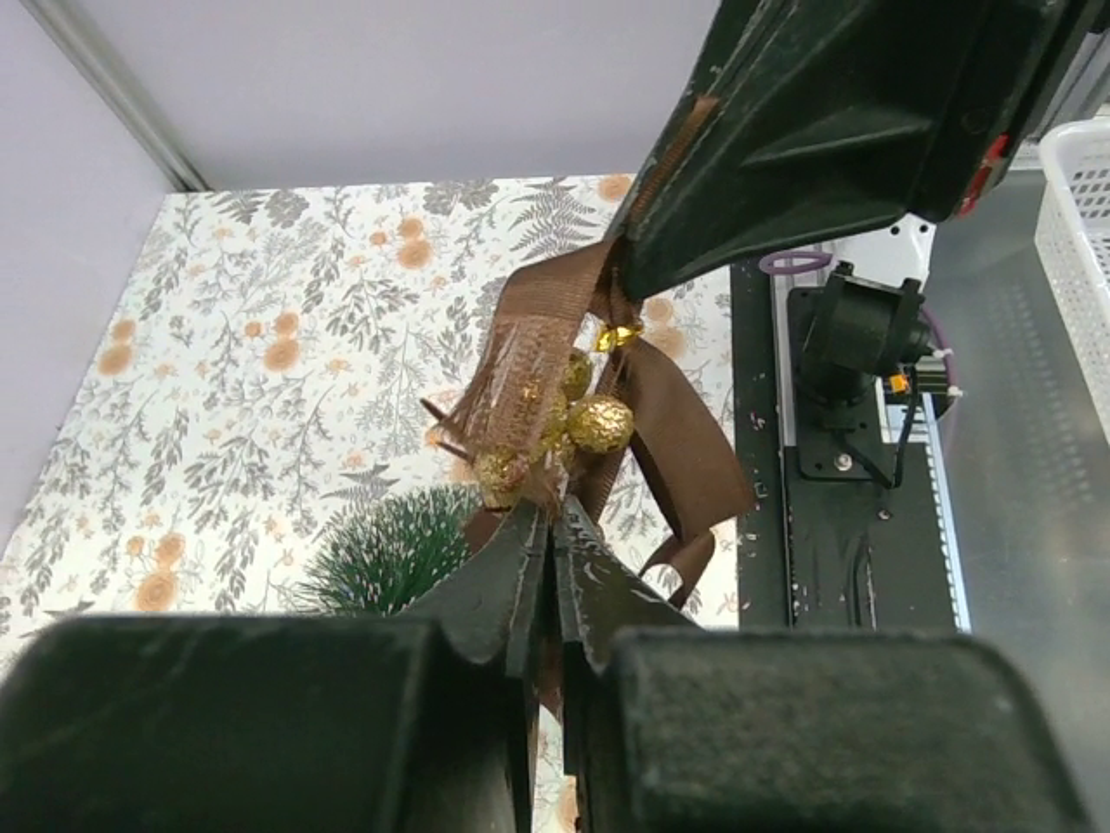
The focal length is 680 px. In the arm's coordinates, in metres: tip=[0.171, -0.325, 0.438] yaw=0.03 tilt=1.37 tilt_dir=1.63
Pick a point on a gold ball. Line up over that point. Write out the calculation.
Gold ball: at (599, 424)
Going straight down, the gripper lands at: (548, 510)
Gap right in the image ≈ 0.013 m
Gap up in the image ≈ 0.011 m
Image right, in the arm's axes = (cos(yaw), sin(yaw)) = (cos(0.03), sin(0.03)) = (1.000, 0.030)
Image up, in the arm's axes = (-sin(yaw), cos(yaw)) = (-0.030, 1.000)
Move = gap right × image right + gap up × image up = 0.013 × (1.000, 0.030) + 0.011 × (-0.030, 1.000) = (0.013, 0.011) m
Target = tip + move = (0.171, -0.325) + (0.013, 0.011) = (0.184, -0.314) m
Distance to move = √(0.013² + 0.011²) = 0.017 m
Lined up before moving (within 0.02 m)? 0.017 < 0.02, so yes
